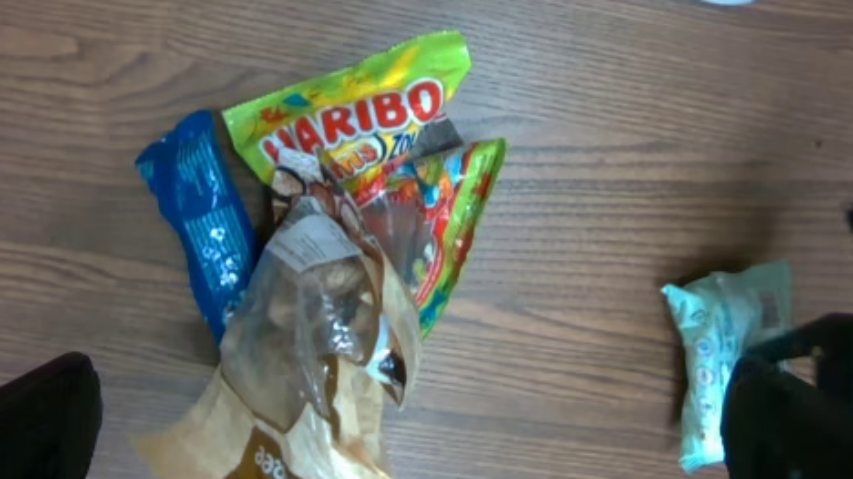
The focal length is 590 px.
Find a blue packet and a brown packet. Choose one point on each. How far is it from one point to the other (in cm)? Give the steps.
Blue packet: at (179, 161), depth ≈ 30.2 cm
Brown packet: at (274, 443), depth ≈ 27.4 cm
Gap in the image plane ≈ 14.3 cm
Depth gap = 30.2 - 27.4 = 2.8 cm
Straight-line distance = √(gap in the image plane² + depth gap²) = √(14.3² + 2.8²) = 14.6 cm
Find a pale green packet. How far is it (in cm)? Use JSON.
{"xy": [731, 306], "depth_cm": 36.9}
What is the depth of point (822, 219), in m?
0.40
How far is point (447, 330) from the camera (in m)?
0.37
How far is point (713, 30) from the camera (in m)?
0.38
